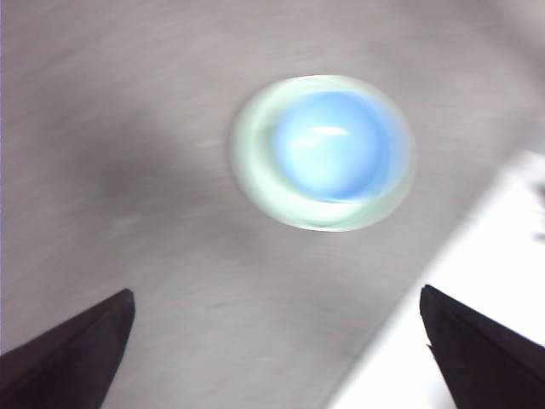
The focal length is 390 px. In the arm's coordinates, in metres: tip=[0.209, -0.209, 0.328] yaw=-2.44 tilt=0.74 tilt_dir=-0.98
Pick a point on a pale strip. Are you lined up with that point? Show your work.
Pale strip: pixel (460, 290)
Where the gripper would land if it went straight down: (249, 340)
Offset right in the picture ≈ 0.250 m
Offset up in the picture ≈ 0.059 m
Picture right, in the arm's axes = (cos(yaw), sin(yaw)) = (cos(-2.44), sin(-2.44)) = (-0.764, -0.645)
Picture up, in the arm's axes = (-sin(yaw), cos(yaw)) = (0.645, -0.764)
Move = offset right · picture right + offset up · picture up = 0.250 · (-0.764, -0.645) + 0.059 · (0.645, -0.764) = (-0.153, -0.206) m
Goal = tip + move = (0.209, -0.209) + (-0.153, -0.206) = (0.056, -0.415) m
Length of the move = √((-0.153)² + (-0.206)²) = 0.257 m
Lined up (within 0.02 m)? 0.257 ≥ 0.02, so no
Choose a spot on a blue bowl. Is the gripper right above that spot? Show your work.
Blue bowl: pixel (333, 146)
Where the gripper would land if it went straight down: (249, 340)
Offset right in the picture ≈ 0.099 m
Offset up in the picture ≈ 0.230 m
Picture right, in the arm's axes = (cos(yaw), sin(yaw)) = (cos(-2.44), sin(-2.44)) = (-0.764, -0.645)
Picture up, in the arm's axes = (-sin(yaw), cos(yaw)) = (0.645, -0.764)
Move = offset right · picture right + offset up · picture up = 0.099 · (-0.764, -0.645) + 0.230 · (0.645, -0.764) = (0.073, -0.240) m
Goal = tip + move = (0.209, -0.209) + (0.073, -0.240) = (0.282, -0.449) m
Length of the move = √(0.073² + (-0.240)²) = 0.251 m
Lined up (within 0.02 m)? 0.251 ≥ 0.02, so no
